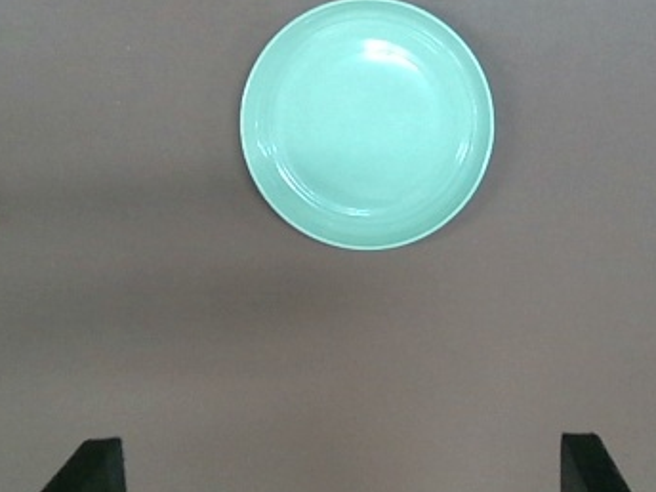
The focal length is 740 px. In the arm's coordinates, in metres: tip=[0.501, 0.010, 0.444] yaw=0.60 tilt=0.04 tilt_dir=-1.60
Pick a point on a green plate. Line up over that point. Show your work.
Green plate: at (369, 102)
Spot straight below the gripper: (387, 171)
Offset right in the image: about -0.014 m
Offset up in the image: about 0.056 m
Image right, in the arm's axes = (cos(yaw), sin(yaw)) = (cos(0.60), sin(0.60)) = (0.825, 0.565)
Image up, in the arm's axes = (-sin(yaw), cos(yaw)) = (-0.565, 0.825)
Move = offset right * image right + offset up * image up = -0.014 * (0.825, 0.565) + 0.056 * (-0.565, 0.825) = (-0.043, 0.038) m
Goal = tip + move = (0.501, 0.010) + (-0.043, 0.038) = (0.458, 0.048) m
Distance to move = sqrt((-0.043)^2 + 0.038^2) = 0.057 m
Lined up already (within 0.02 m)? 0.057 >= 0.02, so no
